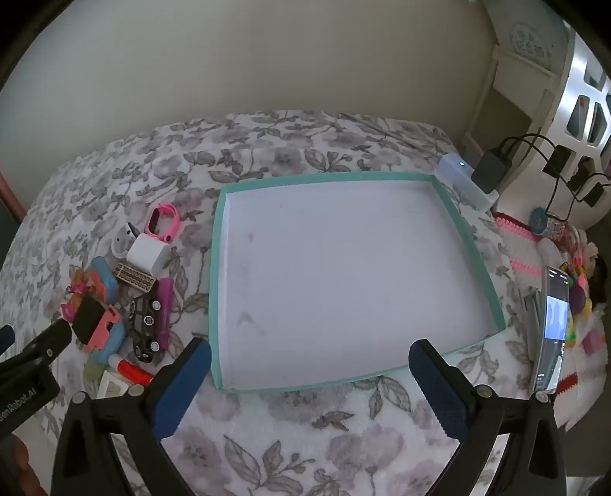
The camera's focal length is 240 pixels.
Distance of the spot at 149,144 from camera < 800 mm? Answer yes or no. yes
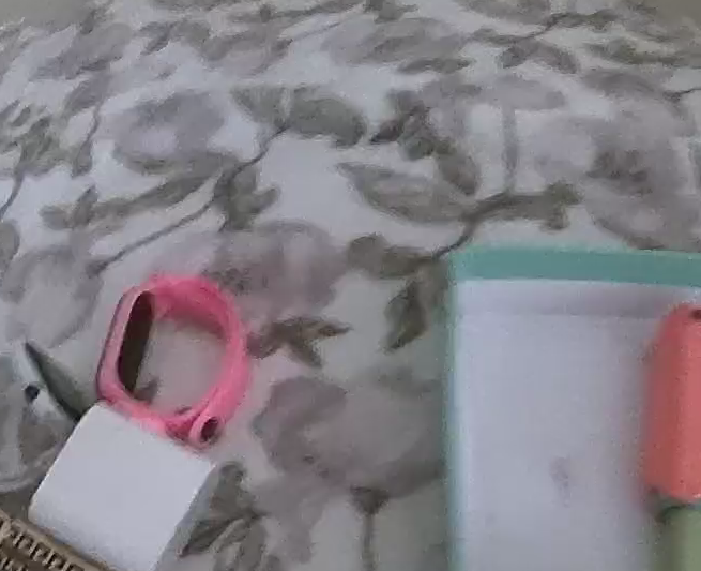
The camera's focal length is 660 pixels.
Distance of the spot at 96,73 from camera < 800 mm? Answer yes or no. yes
